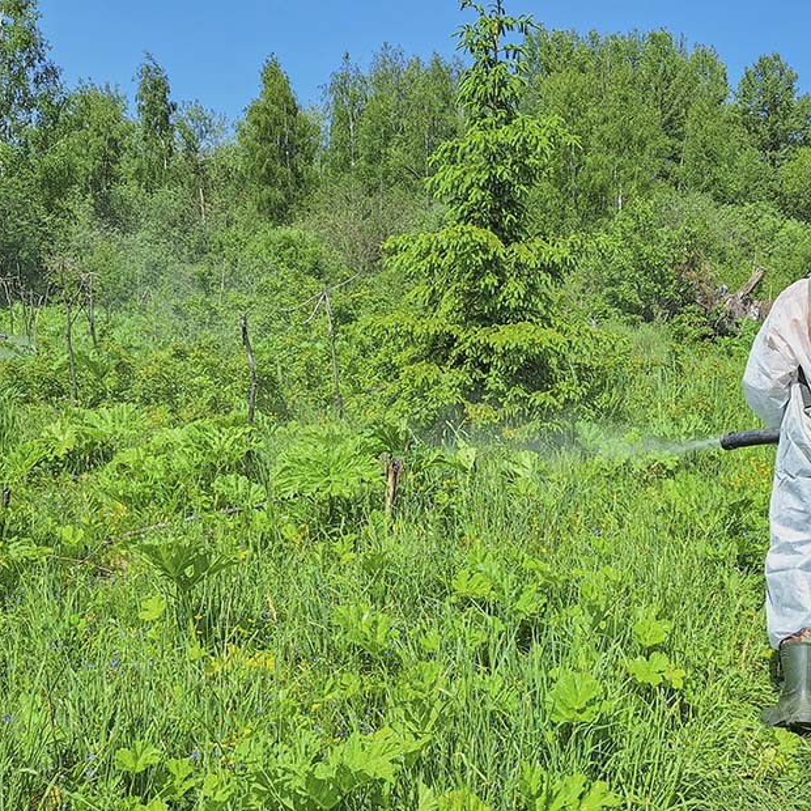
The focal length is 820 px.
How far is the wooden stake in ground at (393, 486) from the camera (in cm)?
480.5
